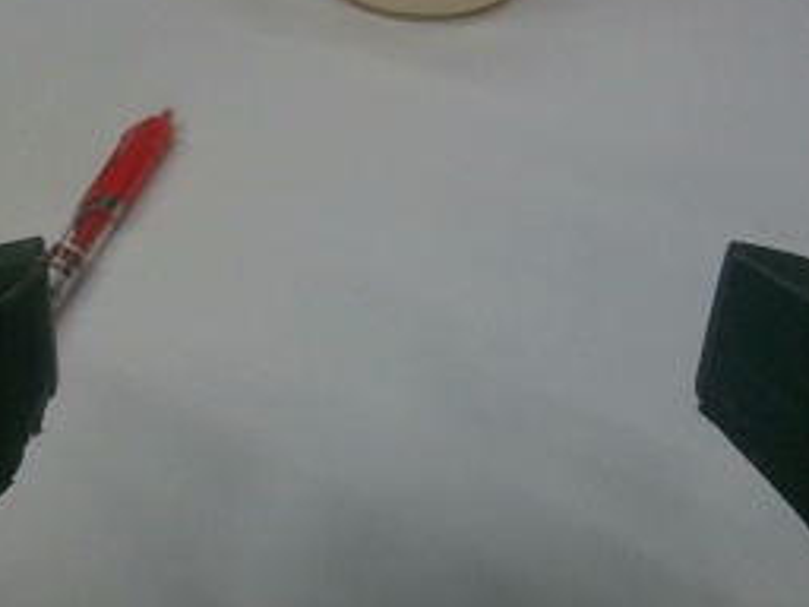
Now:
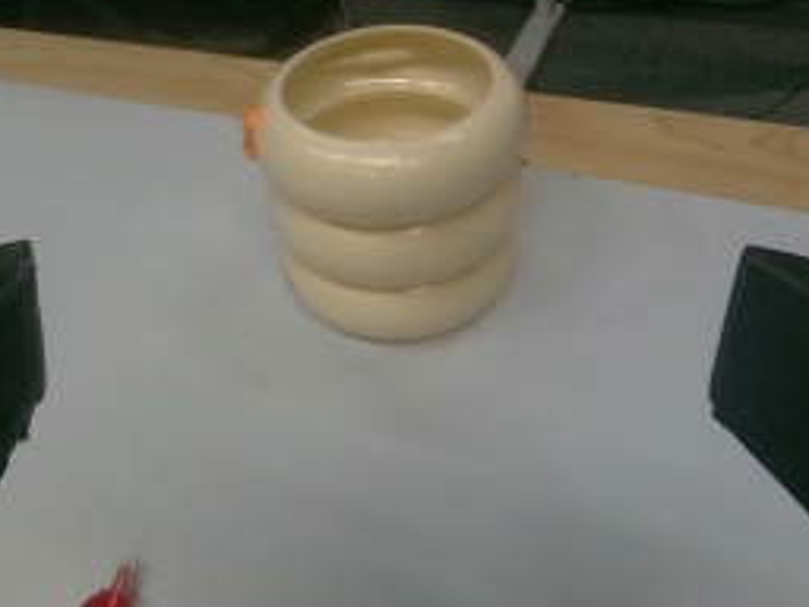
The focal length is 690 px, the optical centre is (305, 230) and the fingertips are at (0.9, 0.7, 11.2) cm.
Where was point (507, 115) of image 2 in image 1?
out of view
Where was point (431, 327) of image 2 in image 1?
[447, 5]
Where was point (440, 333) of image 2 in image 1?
[456, 14]
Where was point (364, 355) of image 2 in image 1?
[384, 28]
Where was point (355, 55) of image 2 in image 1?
out of view
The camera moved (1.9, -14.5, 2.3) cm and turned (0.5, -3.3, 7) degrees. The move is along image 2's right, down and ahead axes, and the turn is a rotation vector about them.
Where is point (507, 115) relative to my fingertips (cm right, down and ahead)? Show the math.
Same point in image 1: out of view, so can't triangulate
Depth ≈ 23.8 cm
Right of the camera = (x − centre x) × depth ÷ focal length = (507 − 305) × 23.8 ÷ 690 = 7.0 cm
Down from the camera = (y − centre y) × depth ÷ focal length = (115 − 230) × 23.8 ÷ 690 = -4.0 cm
Offset = (right, down, depth) − fingertips = (7.0, -4.0, 23.8) − (0.9, 0.7, 11.2) = (6.1, -4.7, 12.6) cm
If I closed now, would that point be between the fingertips? no
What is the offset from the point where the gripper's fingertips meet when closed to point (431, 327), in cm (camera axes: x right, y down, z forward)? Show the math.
Same point in image 1: (447, 5)
Lens distortion: small
Without the rotation = (447, 5) rotated by (-0.5, 3.3, -7) degrees = (460, -9)
Disparity in y = -9 − 327 = -336 px
Pixels from centre = -9 − 230 = -239 px
Depth = (focal length × move down − pixels from centre × move ahead) ÷ disparity = (690 × (-14.5) − (-239) × 2.3) ÷ (-336) = (-10005 − (-549.7)) ÷ (-336) = -9455.3 ÷ (-336) = 28.1 cm
Right of the camera = (x − centre x) × depth ÷ focal length = (431 − 305) × 28.1 ÷ 690 = 5.1 cm
Down from the camera = (y − centre y) × depth ÷ focal length = (327 − 230) × 28.1 ÷ 690 = 4.0 cm
Offset = (right, down, depth) − fingertips = (5.1, 4.0, 28.1) − (0.9, 0.7, 11.2) = (4.2, 3.3, 16.9) cm
If I closed now, would that point be between the fingertips? no
